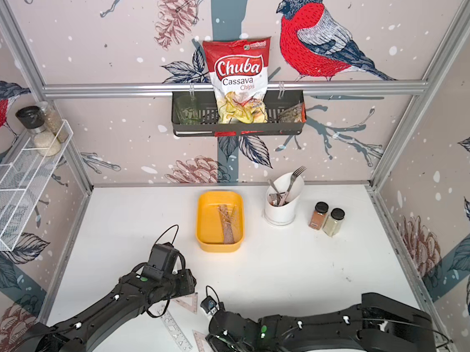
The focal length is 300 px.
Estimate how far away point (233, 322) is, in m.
0.635
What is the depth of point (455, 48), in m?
0.839
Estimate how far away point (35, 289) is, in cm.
94.1
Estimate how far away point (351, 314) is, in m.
0.496
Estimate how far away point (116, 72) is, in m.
0.939
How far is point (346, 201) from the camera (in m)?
1.189
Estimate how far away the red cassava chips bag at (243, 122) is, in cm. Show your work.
Actual span ≈ 13.9 cm
Endpoints: (220, 123), (266, 122)
Apparent span = √((266 - 220)² + (123 - 122)²) = 46 px
Distance from the camera = focal length · actual span / apparent span = 300 · 13.9 / 46 = 90.7 cm
